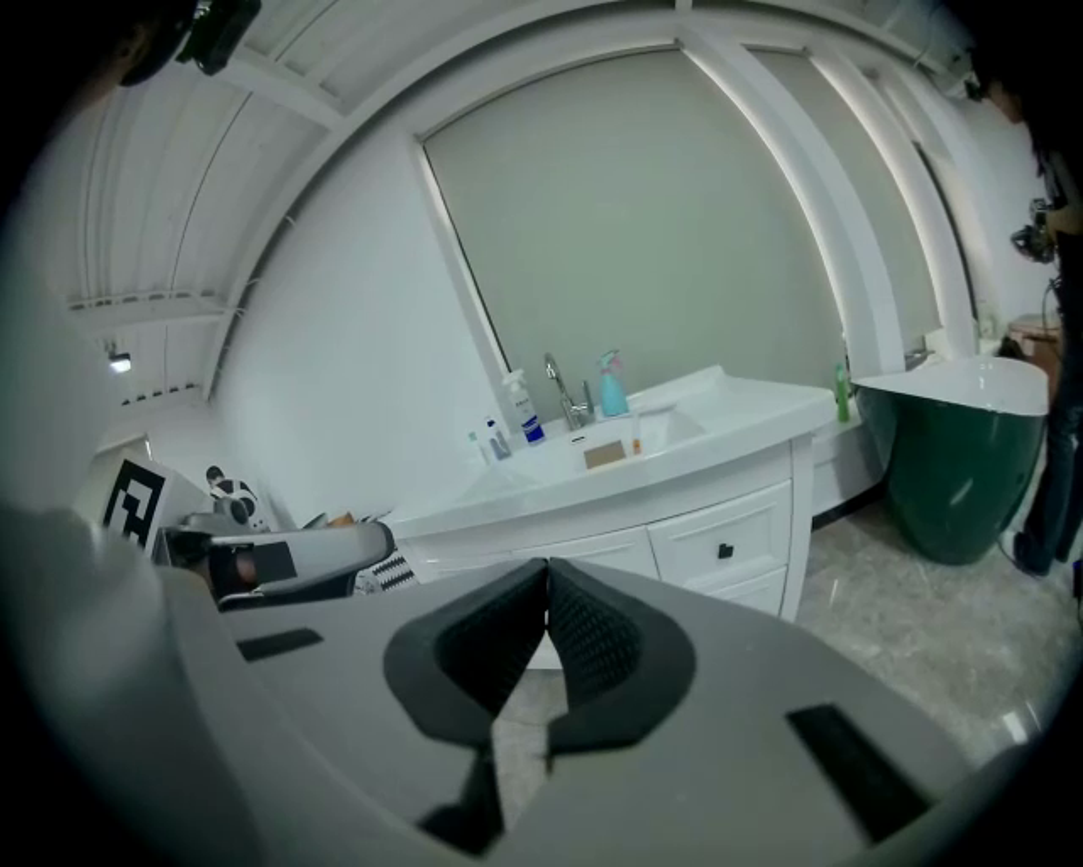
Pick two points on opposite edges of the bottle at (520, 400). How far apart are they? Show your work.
True size ≈ 24.8 cm
Edges: (511, 371), (535, 442)
Size in the image = √((535 - 511)² + (442 - 371)²) = 75 px
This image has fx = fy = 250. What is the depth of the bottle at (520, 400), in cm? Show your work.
Distance from the camera = focal length · true size / size in the image = 250 · 24.8 / 75 = 82.7 cm
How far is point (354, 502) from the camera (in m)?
1.331
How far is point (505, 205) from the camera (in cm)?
91.7
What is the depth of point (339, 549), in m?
0.103
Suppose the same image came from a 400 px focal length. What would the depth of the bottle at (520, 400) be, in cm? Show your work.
Distance from the camera = focal length · true size / size in the image = 400 · 24.8 / 75 = 132.3 cm
